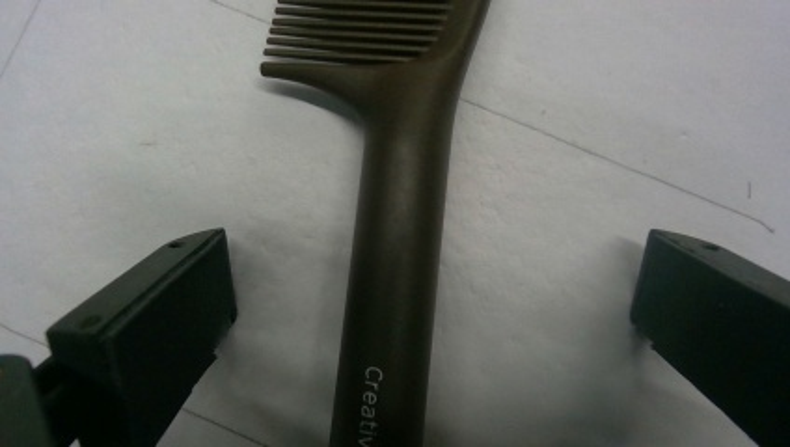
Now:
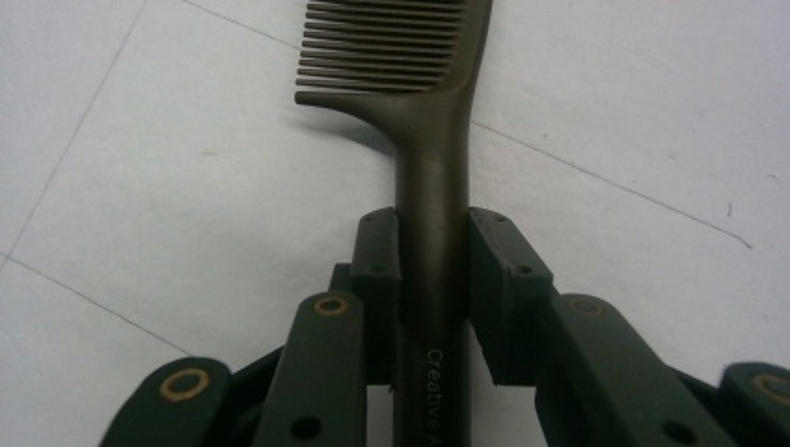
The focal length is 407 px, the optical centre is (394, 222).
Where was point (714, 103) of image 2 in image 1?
[729, 71]
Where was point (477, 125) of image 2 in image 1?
[467, 102]
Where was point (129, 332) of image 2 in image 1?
hidden
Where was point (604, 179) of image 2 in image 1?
[611, 161]
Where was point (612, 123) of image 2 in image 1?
[617, 97]
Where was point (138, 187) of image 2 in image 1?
[62, 186]
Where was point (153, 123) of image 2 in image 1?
[78, 109]
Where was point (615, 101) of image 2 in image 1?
[620, 71]
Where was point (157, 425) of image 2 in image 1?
on the gripper
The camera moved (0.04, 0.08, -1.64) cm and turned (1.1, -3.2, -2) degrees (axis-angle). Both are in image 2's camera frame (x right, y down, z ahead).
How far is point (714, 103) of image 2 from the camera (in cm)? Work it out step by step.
Same point in image 1: (729, 71)
Lens distortion: small
With the camera's turn undone = (729, 71) rotated by (-1.1, 3.2, 2) degrees = (772, 85)
Shift in x = 772 - 714 = 58 px
Pixels from centre = 772 - 394 = 378 px
Depth = (focal length * move right - pixels from centre * move ahead) / shift = (407 * 0.04 - 378 * (-1.64)) / 58 = (16.28 - (-619.92)) / 58 = 636.2 / 58 = 11.0 cm
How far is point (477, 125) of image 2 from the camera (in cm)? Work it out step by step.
Same point in image 1: (467, 102)
Lens distortion: small
With the camera's turn undone = (467, 102) rotated by (-1.1, 3.2, 2) degrees = (494, 112)
Shift in x = 494 - 477 = 17 px
Pixels from centre = 494 - 394 = 100 px
Depth = (focal length * move right - pixels from centre * move ahead) / shift = (407 * 0.04 - 100 * (-1.64)) / 17 = (16.28 - (-164)) / 17 = 180.28 / 17 = 10.6 cm
